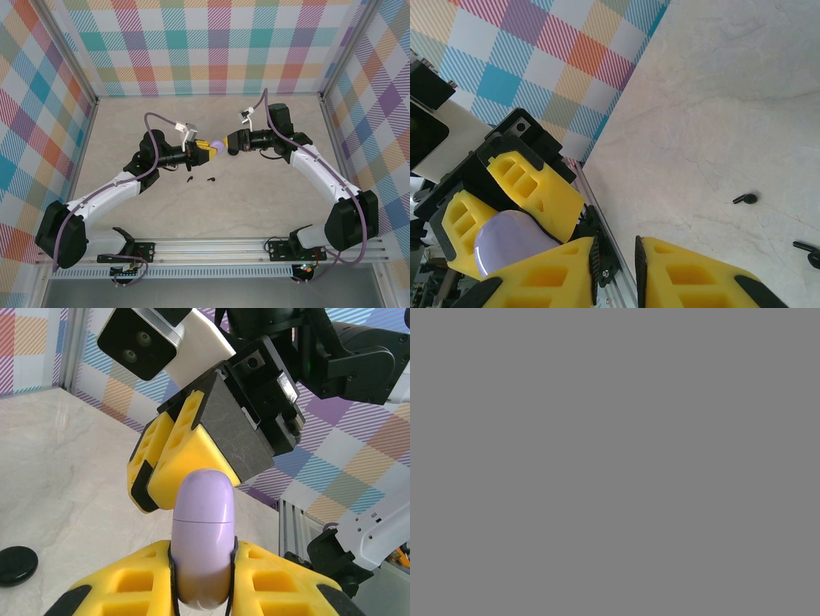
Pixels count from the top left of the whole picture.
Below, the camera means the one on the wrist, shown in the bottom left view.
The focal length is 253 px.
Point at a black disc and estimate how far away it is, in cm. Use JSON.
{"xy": [16, 564], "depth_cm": 29.8}
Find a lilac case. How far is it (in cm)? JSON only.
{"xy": [203, 520], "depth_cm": 7.3}
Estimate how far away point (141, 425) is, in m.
0.777
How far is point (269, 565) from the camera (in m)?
0.072
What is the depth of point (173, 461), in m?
0.111
